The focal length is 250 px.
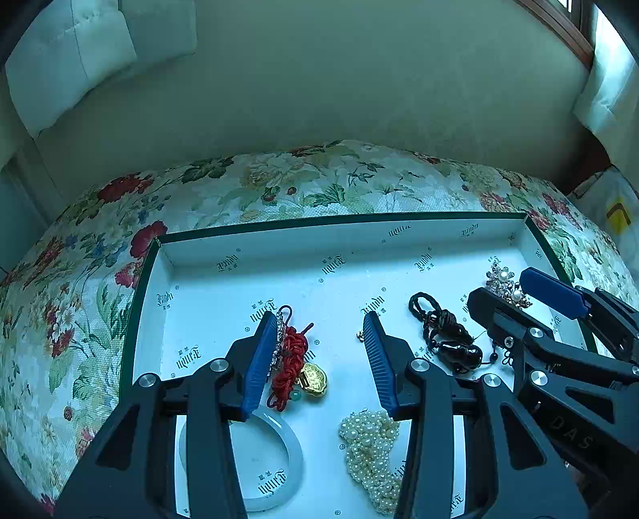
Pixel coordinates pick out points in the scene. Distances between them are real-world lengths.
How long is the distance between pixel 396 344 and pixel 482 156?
19.33 inches

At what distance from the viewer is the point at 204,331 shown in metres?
0.144

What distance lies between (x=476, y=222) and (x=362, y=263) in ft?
0.354

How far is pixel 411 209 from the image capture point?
225mm

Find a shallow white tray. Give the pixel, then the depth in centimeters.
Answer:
[192,255], 16.0 centimeters

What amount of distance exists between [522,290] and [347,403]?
5.64 inches

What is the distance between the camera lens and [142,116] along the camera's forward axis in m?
0.259

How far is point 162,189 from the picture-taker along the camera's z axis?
0.875 ft

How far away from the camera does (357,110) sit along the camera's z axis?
1.058 ft

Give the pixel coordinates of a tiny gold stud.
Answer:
[360, 336]

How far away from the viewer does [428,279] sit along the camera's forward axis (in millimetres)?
174

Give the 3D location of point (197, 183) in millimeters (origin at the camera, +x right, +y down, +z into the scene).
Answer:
(-149, -92, 269)

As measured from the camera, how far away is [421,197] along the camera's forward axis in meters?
0.237

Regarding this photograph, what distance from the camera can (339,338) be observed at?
0.147m

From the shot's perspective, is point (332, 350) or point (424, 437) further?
point (332, 350)

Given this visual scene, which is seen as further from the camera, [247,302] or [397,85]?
[397,85]

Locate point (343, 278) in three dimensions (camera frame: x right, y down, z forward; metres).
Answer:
(0.016, 0.013, 0.173)

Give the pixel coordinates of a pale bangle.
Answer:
[295, 452]

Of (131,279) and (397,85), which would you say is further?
(397,85)

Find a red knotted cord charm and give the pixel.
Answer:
[293,360]

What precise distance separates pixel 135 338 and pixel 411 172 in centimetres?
30.3
